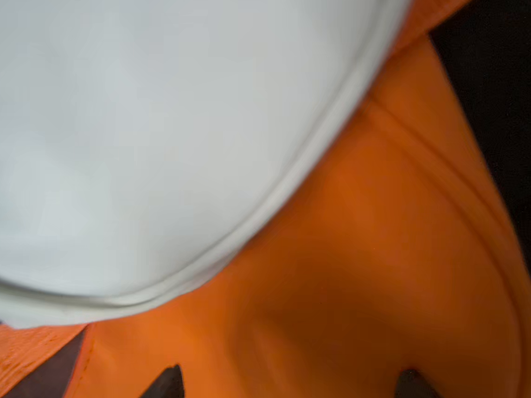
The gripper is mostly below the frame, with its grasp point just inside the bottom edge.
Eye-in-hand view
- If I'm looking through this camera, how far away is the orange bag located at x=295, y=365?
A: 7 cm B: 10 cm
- B
